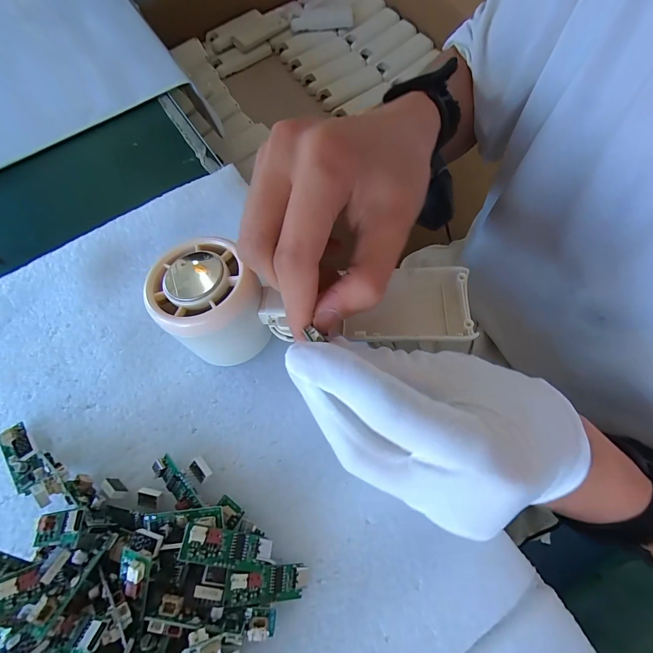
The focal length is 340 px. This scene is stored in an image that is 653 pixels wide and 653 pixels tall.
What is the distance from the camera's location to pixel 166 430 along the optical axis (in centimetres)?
19.4

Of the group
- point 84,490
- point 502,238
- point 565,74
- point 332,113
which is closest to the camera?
point 84,490

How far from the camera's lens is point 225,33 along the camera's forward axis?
0.581 m

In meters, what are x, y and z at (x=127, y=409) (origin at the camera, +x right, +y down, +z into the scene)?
(-0.116, 0.049, 0.200)

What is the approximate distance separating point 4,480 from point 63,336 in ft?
0.281

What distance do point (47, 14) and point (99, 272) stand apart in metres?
0.381

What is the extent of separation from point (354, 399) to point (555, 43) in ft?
0.793

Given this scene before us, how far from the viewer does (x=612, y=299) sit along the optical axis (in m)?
0.219

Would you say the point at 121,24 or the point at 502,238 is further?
the point at 121,24

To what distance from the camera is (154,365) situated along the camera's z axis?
0.211 meters

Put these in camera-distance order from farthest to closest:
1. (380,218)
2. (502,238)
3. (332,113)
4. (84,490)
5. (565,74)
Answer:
(332,113) → (502,238) → (565,74) → (84,490) → (380,218)

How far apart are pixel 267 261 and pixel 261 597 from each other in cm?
15.1

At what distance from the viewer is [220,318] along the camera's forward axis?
162 millimetres

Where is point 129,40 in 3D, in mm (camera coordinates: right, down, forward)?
(-210, -306, 365)

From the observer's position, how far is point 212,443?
0.190m

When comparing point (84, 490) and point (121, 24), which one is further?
point (121, 24)

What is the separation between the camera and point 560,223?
0.756 ft

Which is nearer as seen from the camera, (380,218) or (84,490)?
(380,218)

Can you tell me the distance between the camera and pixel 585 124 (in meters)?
0.195

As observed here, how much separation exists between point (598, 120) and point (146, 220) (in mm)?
294

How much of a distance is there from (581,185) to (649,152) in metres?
0.038

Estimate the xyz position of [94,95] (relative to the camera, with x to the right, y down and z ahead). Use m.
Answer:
(-0.251, -0.250, 0.370)

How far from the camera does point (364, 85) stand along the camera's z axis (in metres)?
0.544
